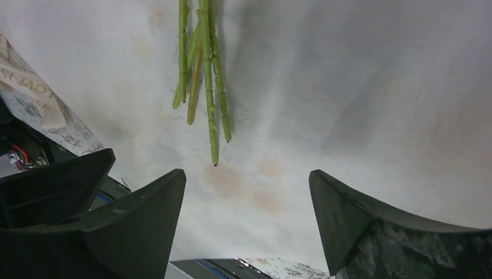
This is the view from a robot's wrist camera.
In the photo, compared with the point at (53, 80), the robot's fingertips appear lower.
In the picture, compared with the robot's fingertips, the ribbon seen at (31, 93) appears higher.
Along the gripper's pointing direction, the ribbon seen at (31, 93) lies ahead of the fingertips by 0.124 m.
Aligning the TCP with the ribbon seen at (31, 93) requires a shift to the left.
